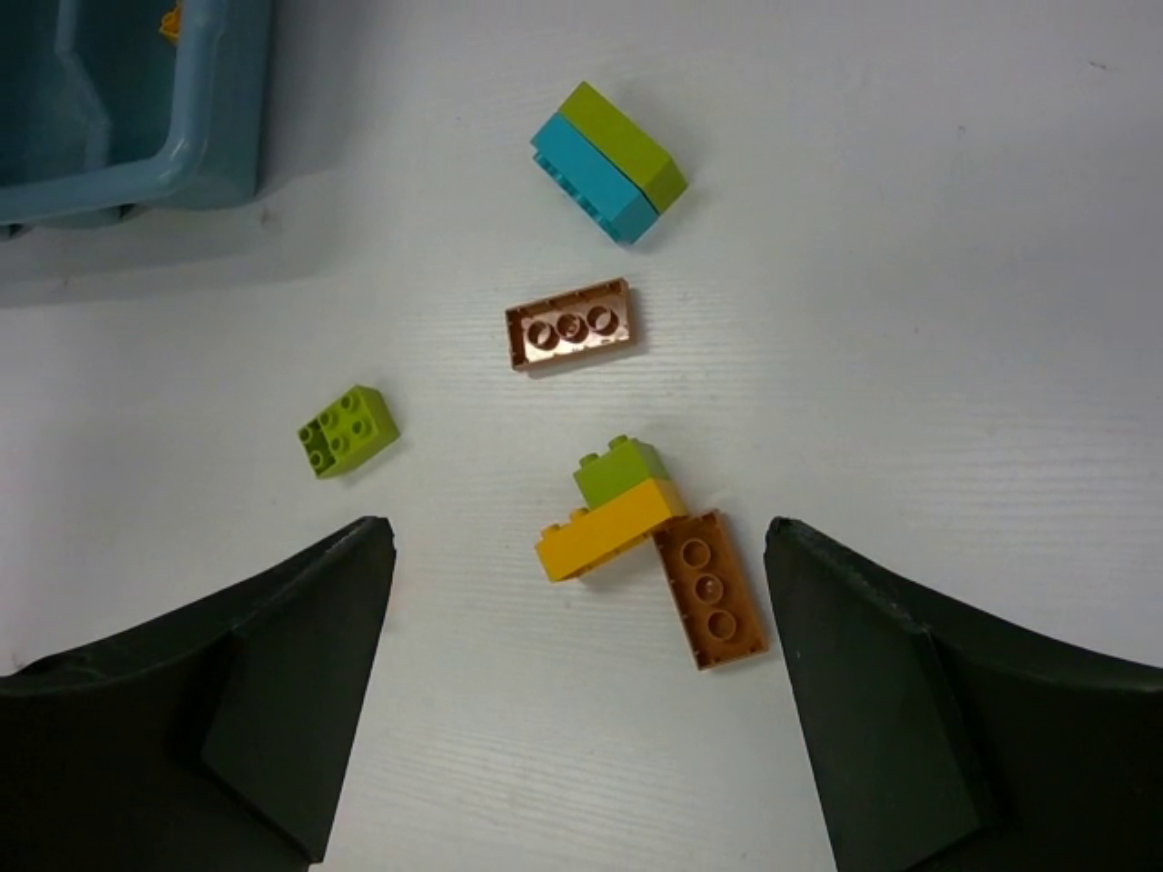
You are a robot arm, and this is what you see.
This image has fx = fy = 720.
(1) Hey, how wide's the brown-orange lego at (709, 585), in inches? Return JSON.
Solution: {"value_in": 1.3}
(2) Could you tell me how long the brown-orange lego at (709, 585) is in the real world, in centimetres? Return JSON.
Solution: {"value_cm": 6.2}
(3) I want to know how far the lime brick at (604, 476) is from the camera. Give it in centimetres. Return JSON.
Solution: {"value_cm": 31.2}
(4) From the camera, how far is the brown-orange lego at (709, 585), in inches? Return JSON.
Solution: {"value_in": 12.3}
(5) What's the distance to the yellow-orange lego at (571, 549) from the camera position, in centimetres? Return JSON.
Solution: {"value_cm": 31.3}
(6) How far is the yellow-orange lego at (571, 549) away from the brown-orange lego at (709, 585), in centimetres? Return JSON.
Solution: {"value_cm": 6.2}
